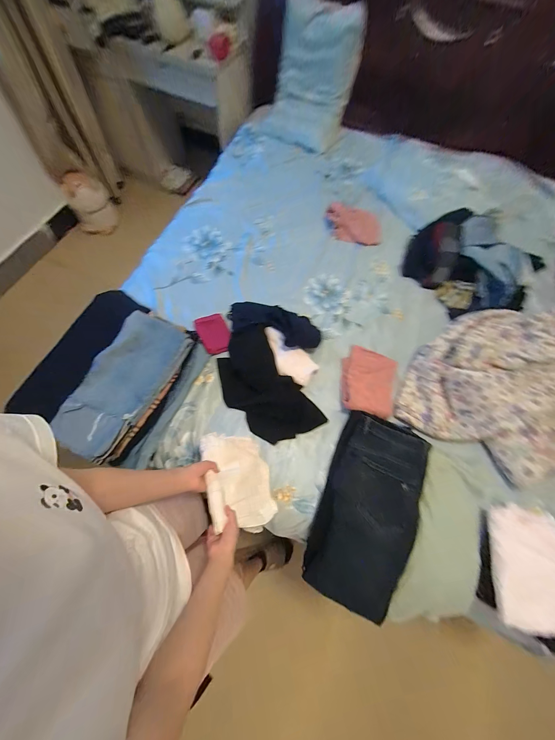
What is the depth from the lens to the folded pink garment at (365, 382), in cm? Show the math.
Opposite edges: (369, 350), (369, 414)
Physical span across the line of sight ≈ 22.8 cm
Apparent span = 414 − 350 = 64 px
Focal length ≈ 250 px
Depth = focal length × physical span / apparent span = 250 × 22.8 / 64 = 89.1 cm
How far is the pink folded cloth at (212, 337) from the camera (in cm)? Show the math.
Opposite edges: (206, 316), (221, 354)
Physical span across the line of sight ≈ 15.2 cm
Apparent span = √((221 − 206)² + (354 − 316)²) = 41 px
Depth = focal length × physical span / apparent span = 250 × 15.2 / 41 = 92.7 cm
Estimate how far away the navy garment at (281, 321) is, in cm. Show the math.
Opposite edges: (228, 312), (321, 336)
Physical span across the line of sight ≈ 36.7 cm
Apparent span = √((321 − 228)² + (336 − 312)²) = 96 px
Depth = focal length × physical span / apparent span = 250 × 36.7 / 96 = 95.6 cm
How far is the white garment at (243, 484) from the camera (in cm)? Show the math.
Opposite edges: (234, 436), (250, 532)
Physical span across the line of sight ≈ 27.0 cm
Apparent span = √((250 − 234)² + (532 − 436)²) = 97 px
Depth = focal length × physical span / apparent span = 250 × 27.0 / 97 = 69.6 cm
